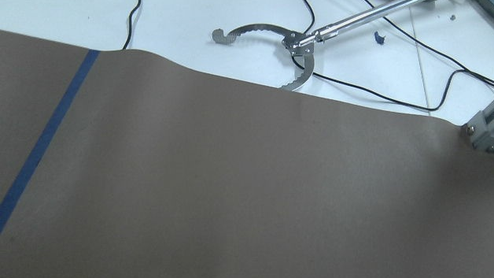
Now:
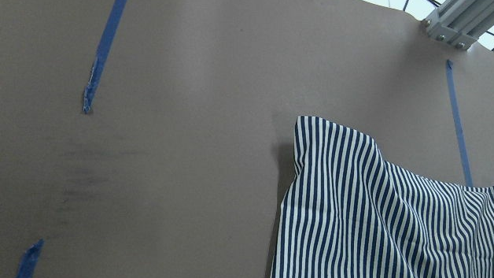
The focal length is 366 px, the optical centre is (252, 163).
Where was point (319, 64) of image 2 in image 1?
[307, 214]
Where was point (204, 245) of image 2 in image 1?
out of view
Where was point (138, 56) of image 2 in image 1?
[39, 237]
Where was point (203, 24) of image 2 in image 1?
[142, 176]
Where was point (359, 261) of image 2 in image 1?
out of view
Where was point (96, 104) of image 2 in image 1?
out of view
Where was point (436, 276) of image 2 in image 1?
out of view
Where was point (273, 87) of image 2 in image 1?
[233, 262]
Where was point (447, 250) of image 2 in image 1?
out of view
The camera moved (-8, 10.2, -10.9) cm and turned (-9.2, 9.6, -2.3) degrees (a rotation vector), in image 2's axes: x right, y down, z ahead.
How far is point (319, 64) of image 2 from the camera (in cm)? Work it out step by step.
In image 1: (307, 214)
Lens distortion: small
Without the rotation = (307, 214) rotated by (9.2, -9.6, 2.3) degrees = (244, 155)
Disparity in y = 155 - 64 = 91 px
Pixels from centre = 155 - 163 = -8 px
Depth = (focal length · move down - pixels from centre · move ahead) / disparity = (366 · 10.2 - (-8) · (-10.9)) / 91 = (3733.2 - 87.2) / 91 = 3646 / 91 = 40.1 cm
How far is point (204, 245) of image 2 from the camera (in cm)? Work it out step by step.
In image 1: out of view, so can't triangulate
Estimated depth ≈ 28.3 cm
